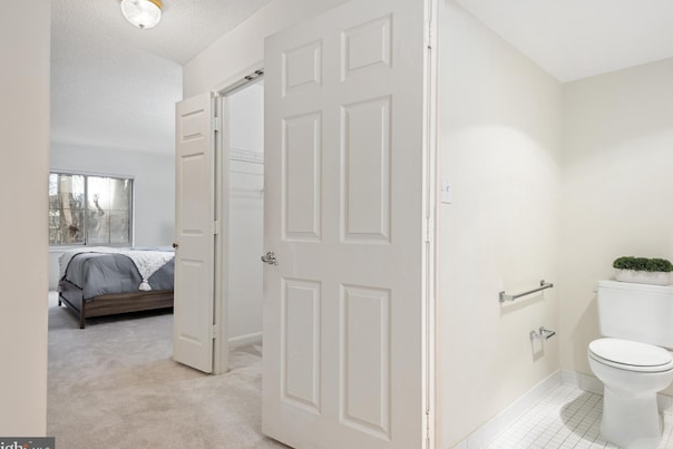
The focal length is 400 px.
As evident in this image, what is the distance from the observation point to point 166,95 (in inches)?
158

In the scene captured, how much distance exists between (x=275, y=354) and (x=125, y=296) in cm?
315

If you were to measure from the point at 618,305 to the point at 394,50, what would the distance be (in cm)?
206

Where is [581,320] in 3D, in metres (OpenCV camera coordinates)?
(1.68, 0.66, 2.73)

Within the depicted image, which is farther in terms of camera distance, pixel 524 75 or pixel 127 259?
pixel 127 259

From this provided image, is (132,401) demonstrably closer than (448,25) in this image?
No

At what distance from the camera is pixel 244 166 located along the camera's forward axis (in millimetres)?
3513

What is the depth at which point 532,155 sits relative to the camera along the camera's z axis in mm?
2466

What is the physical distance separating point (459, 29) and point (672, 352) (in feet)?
7.25

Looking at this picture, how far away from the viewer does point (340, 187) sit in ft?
5.48

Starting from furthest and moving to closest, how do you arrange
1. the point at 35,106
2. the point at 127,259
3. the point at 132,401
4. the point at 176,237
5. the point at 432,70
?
the point at 127,259 > the point at 176,237 > the point at 132,401 > the point at 432,70 > the point at 35,106

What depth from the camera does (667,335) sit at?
2218 millimetres

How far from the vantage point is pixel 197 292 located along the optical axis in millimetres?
2898

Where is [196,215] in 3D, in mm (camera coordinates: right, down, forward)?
(-1040, -67, 2933)

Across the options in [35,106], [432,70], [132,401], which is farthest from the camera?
[132,401]

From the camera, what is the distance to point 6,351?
0.87 meters

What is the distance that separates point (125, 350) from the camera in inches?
132

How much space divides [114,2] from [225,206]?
1406 millimetres

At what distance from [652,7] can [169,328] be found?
4.49 m

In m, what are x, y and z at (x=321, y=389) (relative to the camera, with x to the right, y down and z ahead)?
(-0.07, 0.72, 1.72)

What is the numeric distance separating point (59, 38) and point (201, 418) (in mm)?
2759

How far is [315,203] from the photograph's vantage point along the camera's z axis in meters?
1.76
